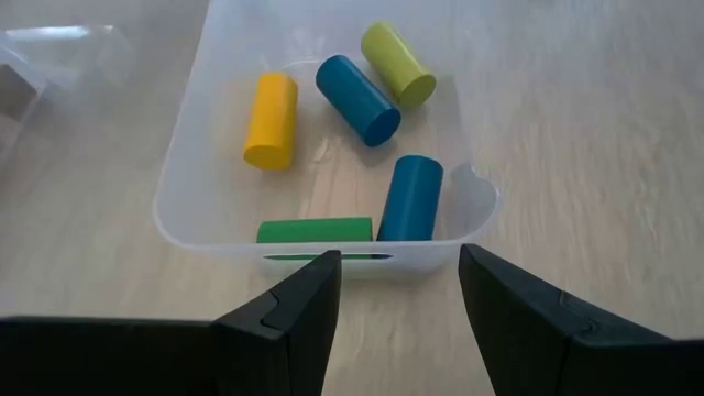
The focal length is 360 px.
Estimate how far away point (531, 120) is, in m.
0.244
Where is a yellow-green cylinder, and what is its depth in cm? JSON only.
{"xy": [407, 77], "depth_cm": 22.7}
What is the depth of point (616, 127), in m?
0.237
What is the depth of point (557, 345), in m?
0.060
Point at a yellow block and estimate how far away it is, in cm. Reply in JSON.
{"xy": [272, 119], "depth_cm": 22.1}
